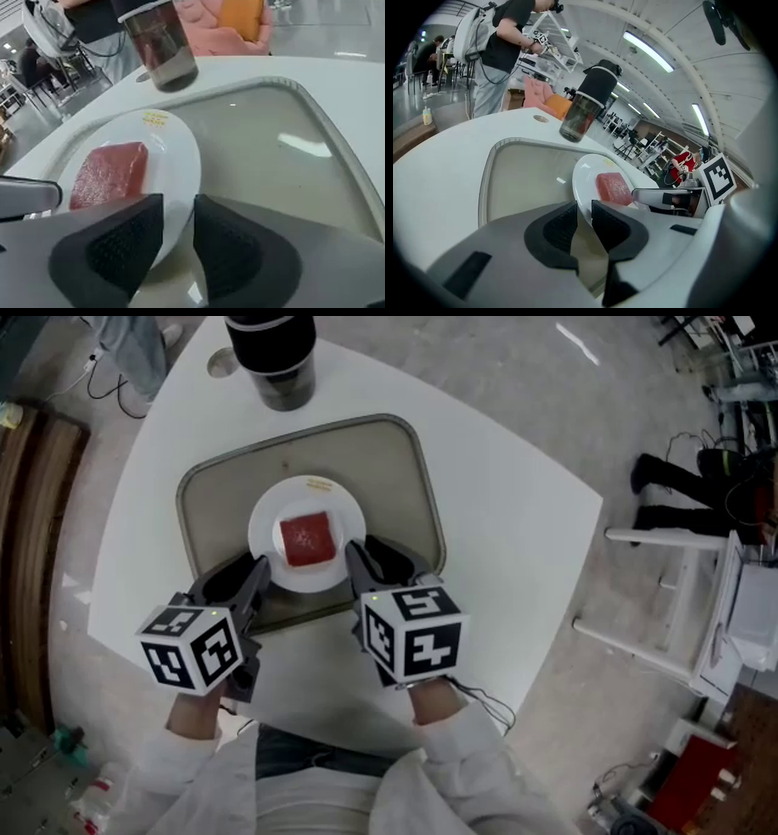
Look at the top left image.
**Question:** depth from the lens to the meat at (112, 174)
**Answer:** Approx. 14.1 centimeters

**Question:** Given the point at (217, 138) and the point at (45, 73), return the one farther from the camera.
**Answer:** The point at (45, 73)

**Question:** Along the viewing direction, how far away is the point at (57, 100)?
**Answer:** Approx. 249.2 centimeters

